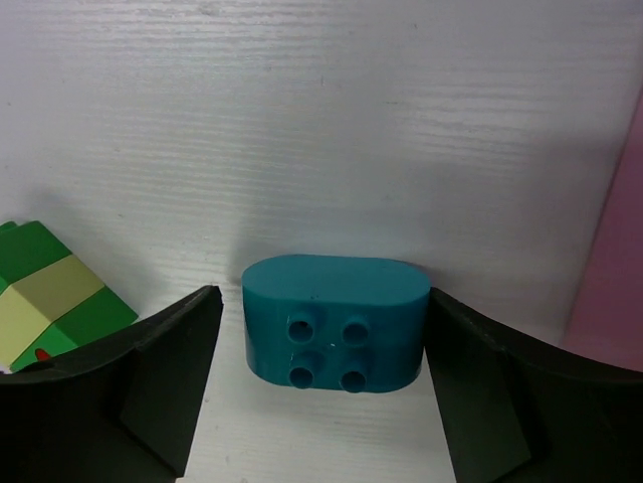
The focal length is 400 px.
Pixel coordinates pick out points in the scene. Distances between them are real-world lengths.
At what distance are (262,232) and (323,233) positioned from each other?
0.90 inches

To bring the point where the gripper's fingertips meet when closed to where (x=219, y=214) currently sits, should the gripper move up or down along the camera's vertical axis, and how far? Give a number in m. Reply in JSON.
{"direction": "up", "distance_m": 0.030}

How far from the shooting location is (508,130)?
13.0 cm

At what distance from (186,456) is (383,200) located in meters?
0.102

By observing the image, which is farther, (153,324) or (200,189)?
(200,189)

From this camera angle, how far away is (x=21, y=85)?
0.142 meters

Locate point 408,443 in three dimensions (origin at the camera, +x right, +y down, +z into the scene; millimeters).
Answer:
(40, 90, 174)

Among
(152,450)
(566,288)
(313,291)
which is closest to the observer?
(152,450)

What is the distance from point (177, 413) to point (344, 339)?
5.0 centimetres

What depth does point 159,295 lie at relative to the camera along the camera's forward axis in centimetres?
16.4

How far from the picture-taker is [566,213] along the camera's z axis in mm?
136

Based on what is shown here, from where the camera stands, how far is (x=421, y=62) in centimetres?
12.6

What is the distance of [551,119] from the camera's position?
0.417 ft

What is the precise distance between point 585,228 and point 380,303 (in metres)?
0.082

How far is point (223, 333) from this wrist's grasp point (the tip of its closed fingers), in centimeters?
4.7

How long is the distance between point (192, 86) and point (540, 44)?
0.372 feet

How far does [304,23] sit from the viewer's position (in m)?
0.126

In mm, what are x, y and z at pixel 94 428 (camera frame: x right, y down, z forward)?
(-39, 33, 68)

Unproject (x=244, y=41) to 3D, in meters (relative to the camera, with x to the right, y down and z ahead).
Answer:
(-0.024, -0.065, 0.130)

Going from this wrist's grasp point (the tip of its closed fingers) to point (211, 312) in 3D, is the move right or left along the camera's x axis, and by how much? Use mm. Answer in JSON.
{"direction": "left", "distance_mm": 38}

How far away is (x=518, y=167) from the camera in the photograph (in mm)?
133

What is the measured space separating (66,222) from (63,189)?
0.045 feet

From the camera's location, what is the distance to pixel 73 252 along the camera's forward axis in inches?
6.38

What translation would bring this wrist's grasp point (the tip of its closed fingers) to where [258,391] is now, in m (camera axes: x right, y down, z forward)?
(-0.026, 0.046, 0.025)

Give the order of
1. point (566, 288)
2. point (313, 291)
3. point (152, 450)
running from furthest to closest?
1. point (566, 288)
2. point (313, 291)
3. point (152, 450)

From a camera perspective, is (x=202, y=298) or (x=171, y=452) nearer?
(x=171, y=452)

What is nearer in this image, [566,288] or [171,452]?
[171,452]
